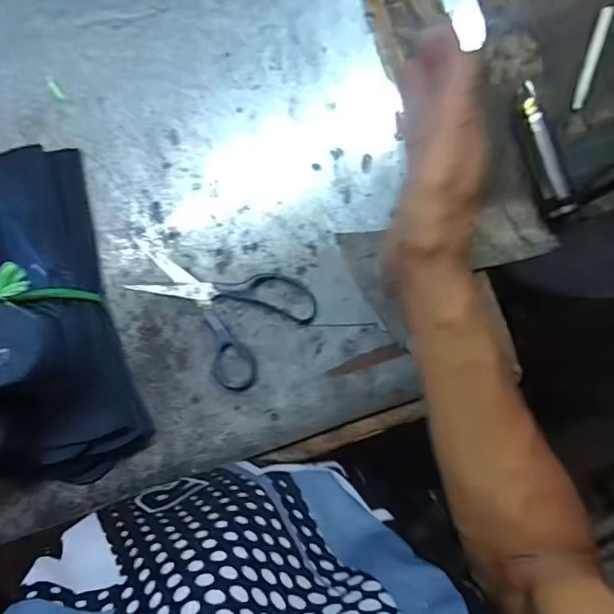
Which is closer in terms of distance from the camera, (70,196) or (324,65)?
(70,196)

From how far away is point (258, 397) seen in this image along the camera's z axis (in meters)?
0.487

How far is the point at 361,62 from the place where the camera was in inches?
20.30

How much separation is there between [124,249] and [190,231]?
0.211ft

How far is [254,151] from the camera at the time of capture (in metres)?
0.504

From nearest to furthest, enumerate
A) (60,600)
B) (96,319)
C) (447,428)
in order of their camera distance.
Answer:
(60,600), (447,428), (96,319)

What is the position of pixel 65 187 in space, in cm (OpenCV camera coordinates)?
(-21.8, -10.5, 45.4)

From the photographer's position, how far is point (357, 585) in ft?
1.000

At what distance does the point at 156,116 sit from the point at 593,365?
1.352 metres

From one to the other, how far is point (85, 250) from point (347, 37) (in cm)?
30.1

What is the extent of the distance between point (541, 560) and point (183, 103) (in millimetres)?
467

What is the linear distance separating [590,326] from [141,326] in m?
1.314

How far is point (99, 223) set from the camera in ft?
1.580

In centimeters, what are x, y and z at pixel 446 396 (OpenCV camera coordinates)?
(9.1, 6.5, 38.1)

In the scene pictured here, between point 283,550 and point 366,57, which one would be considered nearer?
point 283,550

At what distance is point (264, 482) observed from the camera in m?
0.388

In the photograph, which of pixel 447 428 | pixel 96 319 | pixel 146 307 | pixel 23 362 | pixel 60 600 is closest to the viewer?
pixel 60 600

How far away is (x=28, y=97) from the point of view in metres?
0.476

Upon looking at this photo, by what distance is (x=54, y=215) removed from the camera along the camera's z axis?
0.430 metres

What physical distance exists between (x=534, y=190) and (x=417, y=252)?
0.244m

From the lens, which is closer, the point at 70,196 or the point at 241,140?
the point at 70,196

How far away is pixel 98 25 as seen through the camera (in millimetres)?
489

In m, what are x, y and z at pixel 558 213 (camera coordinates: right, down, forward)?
(0.216, -0.077, 0.540)
